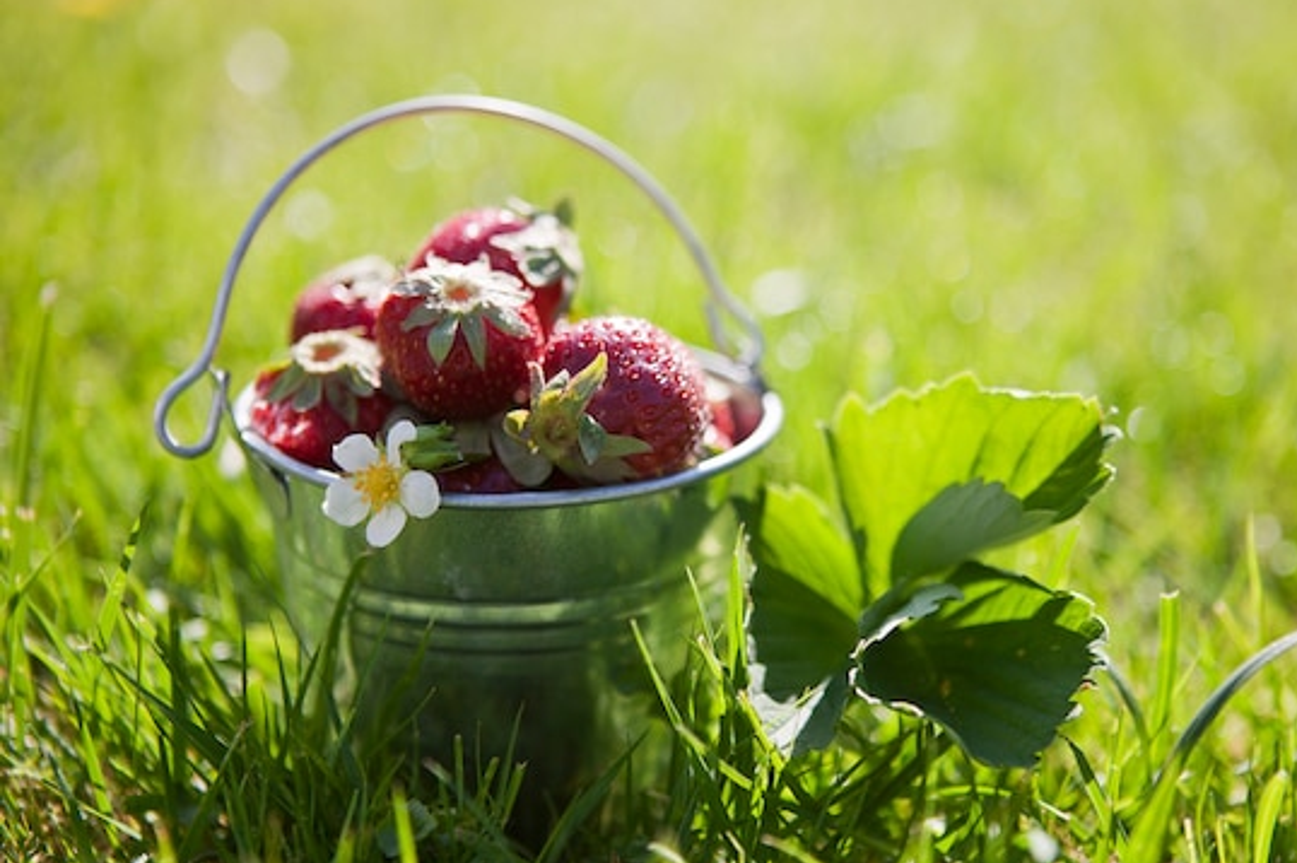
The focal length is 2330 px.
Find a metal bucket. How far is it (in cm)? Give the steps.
Pixel: (507, 560)
Edges: (439, 97), (541, 806)
Apparent size = sqrt((541 - 439)^2 + (806 - 97)^2) = 716 px
Actual size ≈ 13.2 cm
Depth = focal length * actual size / apparent size = 2330 * 13.2 / 716 = 43.0 cm
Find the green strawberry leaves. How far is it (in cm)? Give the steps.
Pixel: (929, 570)
Edges: (803, 748), (1049, 396)
Apparent size = sqrt((1049 - 803)^2 + (748 - 396)^2) = 429 px
Actual size ≈ 8.0 cm
Depth = focal length * actual size / apparent size = 2330 * 8.0 / 429 = 43.4 cm
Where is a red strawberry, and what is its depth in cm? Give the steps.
Pixel: (611, 406)
Edges: (497, 447), (702, 374)
Apparent size = sqrt((702 - 497)^2 + (447 - 374)^2) = 218 px
Actual size ≈ 3.9 cm
Depth = focal length * actual size / apparent size = 2330 * 3.9 / 218 = 41.7 cm
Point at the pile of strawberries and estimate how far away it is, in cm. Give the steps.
Pixel: (490, 365)
Edges: (292, 341), (726, 403)
Apparent size = sqrt((726 - 292)^2 + (403 - 341)^2) = 438 px
Actual size ≈ 8.0 cm
Depth = focal length * actual size / apparent size = 2330 * 8.0 / 438 = 42.6 cm
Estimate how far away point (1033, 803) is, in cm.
42.9
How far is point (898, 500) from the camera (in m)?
0.448
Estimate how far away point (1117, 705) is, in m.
0.456
